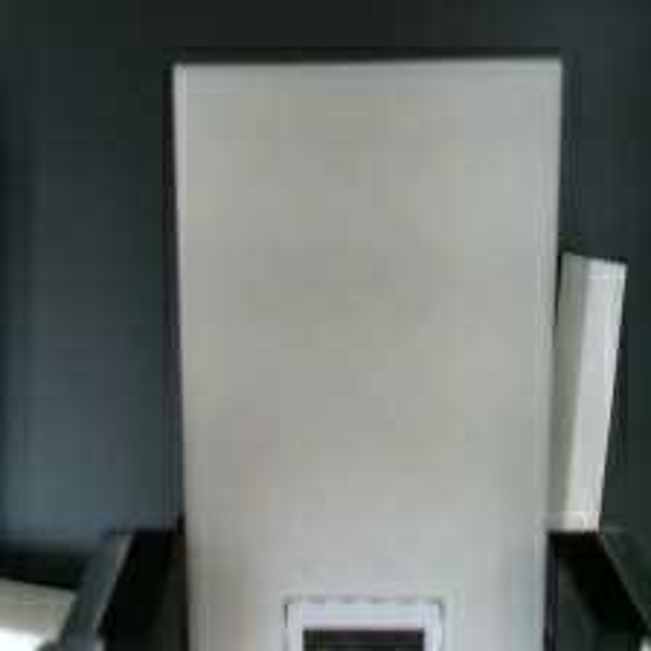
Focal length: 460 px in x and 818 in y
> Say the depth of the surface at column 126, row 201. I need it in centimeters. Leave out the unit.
27.1
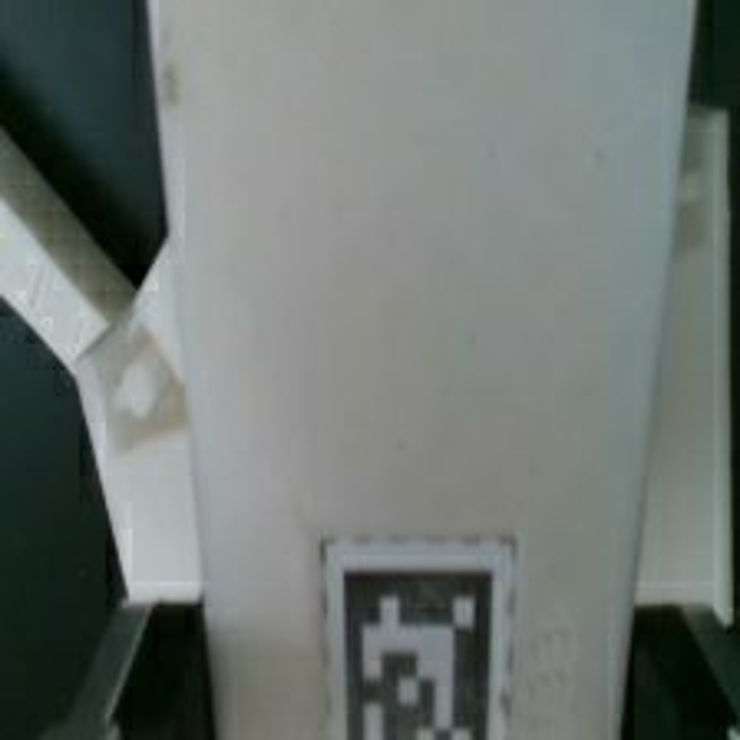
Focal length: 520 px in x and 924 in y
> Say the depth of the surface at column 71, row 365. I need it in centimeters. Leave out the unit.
22.7
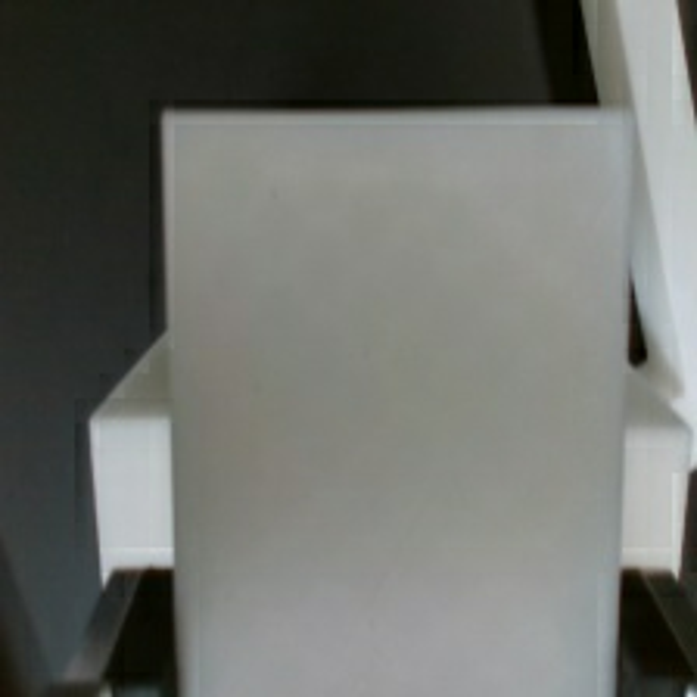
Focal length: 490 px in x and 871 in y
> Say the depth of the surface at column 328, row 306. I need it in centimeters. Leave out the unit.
7.2
